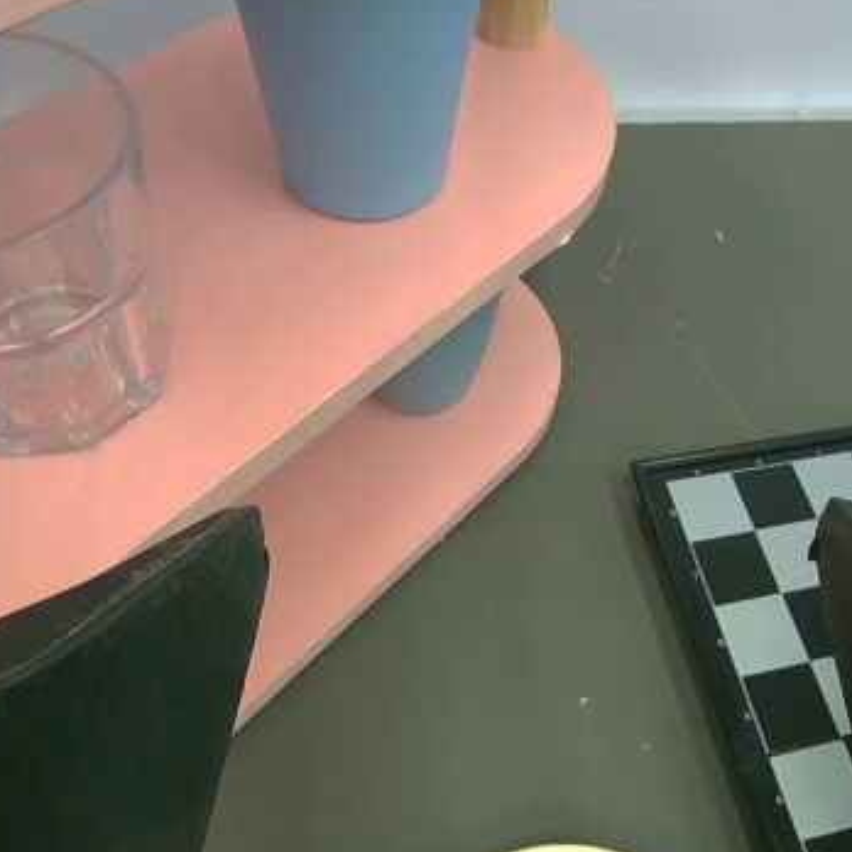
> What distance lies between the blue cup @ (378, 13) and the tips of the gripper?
approximately 0.182 metres
